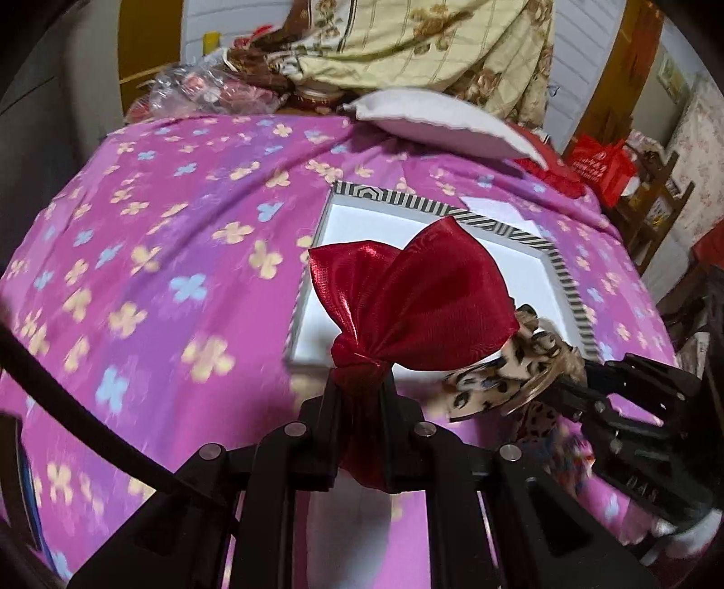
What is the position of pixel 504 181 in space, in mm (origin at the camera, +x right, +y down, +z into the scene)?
(286, -248, 467)

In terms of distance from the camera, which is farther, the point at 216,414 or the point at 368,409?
the point at 216,414

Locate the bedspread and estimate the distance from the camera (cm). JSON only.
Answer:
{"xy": [159, 272], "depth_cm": 22.9}

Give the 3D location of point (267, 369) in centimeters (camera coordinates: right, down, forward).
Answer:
(-7.5, 5.2, 20.7)

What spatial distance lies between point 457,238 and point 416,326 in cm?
3.3

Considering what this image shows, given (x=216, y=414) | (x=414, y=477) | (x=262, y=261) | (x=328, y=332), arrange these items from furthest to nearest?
1. (x=262, y=261)
2. (x=328, y=332)
3. (x=216, y=414)
4. (x=414, y=477)

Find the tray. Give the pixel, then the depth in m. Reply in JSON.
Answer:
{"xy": [566, 277], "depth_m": 0.309}

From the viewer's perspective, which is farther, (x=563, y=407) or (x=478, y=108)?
(x=478, y=108)

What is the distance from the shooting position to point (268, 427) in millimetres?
182

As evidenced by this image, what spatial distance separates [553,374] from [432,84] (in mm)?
815

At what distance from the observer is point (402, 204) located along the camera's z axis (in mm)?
326

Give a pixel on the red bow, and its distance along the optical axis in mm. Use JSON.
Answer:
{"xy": [407, 299], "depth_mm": 97}

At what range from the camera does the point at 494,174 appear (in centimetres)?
45.8

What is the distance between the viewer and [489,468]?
0.063m

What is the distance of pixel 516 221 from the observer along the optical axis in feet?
1.347

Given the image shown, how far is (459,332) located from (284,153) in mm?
402

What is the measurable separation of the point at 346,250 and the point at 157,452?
202 mm

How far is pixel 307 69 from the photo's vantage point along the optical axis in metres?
0.543

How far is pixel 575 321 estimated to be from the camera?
10.99 inches

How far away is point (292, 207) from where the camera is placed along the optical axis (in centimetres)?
31.1
